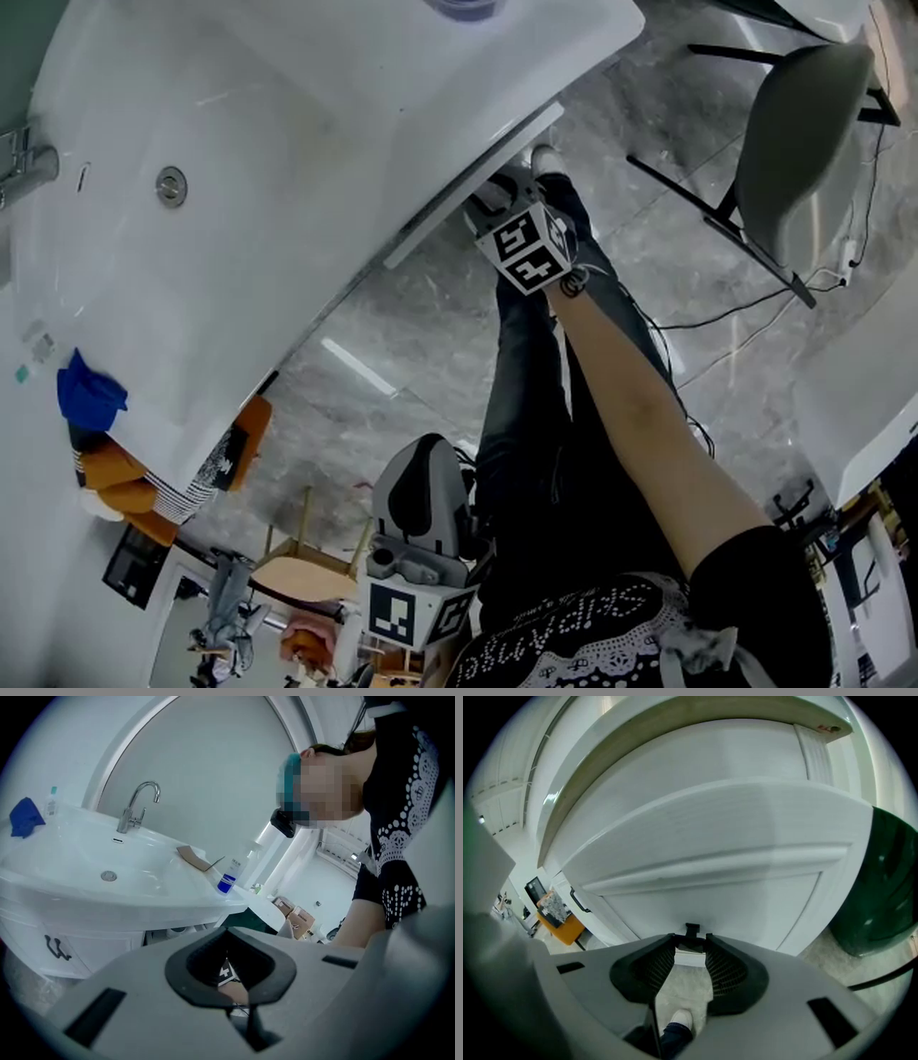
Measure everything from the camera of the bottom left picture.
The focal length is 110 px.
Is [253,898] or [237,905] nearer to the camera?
[237,905]

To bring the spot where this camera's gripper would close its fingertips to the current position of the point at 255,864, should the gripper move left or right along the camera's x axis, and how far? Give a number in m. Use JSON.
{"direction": "right", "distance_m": 0.386}

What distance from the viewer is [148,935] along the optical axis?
0.298m

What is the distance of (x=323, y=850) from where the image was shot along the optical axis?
299.3 cm

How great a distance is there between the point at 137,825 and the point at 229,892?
54.0 centimetres

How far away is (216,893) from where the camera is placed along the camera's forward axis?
0.420m

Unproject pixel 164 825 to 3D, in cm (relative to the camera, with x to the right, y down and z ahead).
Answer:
(-44.3, -35.9, 65.7)

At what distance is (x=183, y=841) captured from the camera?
32.07 inches

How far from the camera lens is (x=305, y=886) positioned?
3280 mm

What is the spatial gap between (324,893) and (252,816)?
3802mm

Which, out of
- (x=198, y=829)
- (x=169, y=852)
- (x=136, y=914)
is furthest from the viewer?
(x=198, y=829)

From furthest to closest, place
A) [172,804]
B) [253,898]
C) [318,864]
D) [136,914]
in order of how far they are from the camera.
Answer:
[318,864] → [253,898] → [172,804] → [136,914]

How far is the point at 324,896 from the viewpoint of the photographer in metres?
2.903

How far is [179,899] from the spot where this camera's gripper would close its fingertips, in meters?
0.185

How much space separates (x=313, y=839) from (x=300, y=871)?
3.668 ft

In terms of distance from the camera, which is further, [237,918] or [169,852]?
[237,918]

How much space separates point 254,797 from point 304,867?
128.85 inches

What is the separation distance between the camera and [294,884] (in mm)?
3483

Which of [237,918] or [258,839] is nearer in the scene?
[237,918]

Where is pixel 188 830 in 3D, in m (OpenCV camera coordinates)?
(-0.305, -0.363, 0.789)

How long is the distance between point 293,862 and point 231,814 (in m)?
2.676

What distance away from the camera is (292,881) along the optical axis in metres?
3.090

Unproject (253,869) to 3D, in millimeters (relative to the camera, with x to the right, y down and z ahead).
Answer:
(365, -88, 1426)

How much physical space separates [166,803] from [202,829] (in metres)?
0.351

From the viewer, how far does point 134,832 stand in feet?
1.349

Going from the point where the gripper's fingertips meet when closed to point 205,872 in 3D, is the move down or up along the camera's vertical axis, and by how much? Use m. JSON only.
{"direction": "up", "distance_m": 0.072}

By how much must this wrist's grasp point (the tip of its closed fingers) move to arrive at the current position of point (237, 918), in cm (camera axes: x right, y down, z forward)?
(8.7, 30.4, 74.8)
